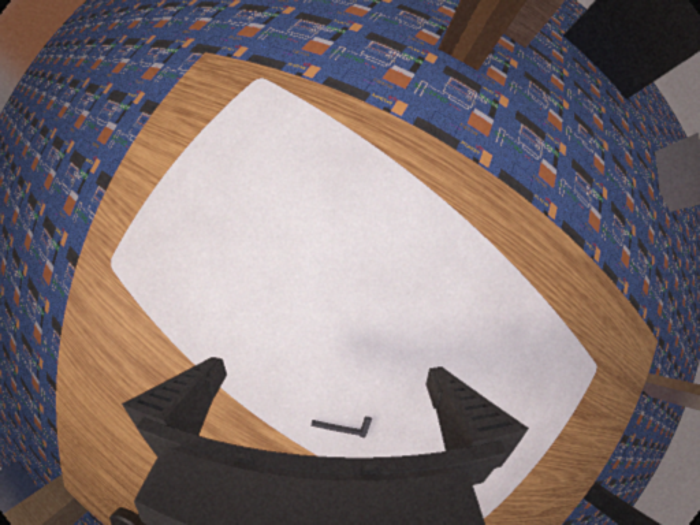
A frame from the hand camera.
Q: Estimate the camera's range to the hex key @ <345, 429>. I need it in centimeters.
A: 15.9 centimeters
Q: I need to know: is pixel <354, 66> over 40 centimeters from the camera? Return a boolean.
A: true
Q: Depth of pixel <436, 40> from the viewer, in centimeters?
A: 89.6 centimeters
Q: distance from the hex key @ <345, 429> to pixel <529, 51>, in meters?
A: 1.889 meters
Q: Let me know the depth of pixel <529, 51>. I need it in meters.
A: 0.952 meters
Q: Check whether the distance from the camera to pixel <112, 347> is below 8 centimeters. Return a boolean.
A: false
